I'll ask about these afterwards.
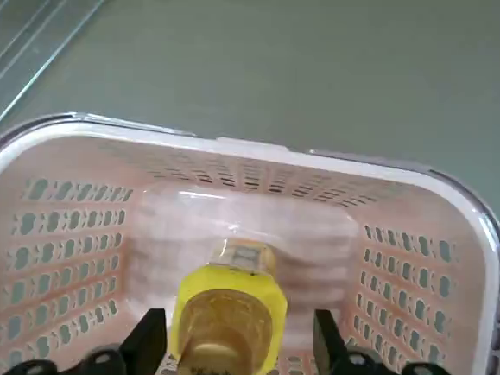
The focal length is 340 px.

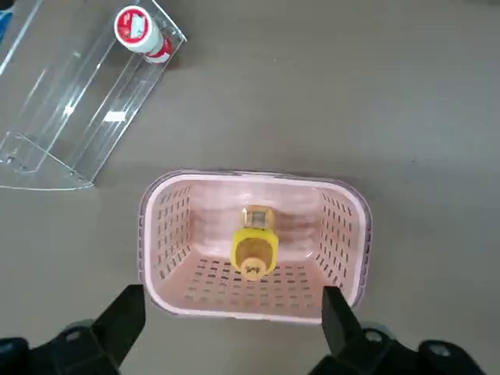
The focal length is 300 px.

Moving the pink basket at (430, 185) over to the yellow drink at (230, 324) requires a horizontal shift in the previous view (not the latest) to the left.
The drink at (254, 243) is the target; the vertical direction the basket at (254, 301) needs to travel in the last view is up.
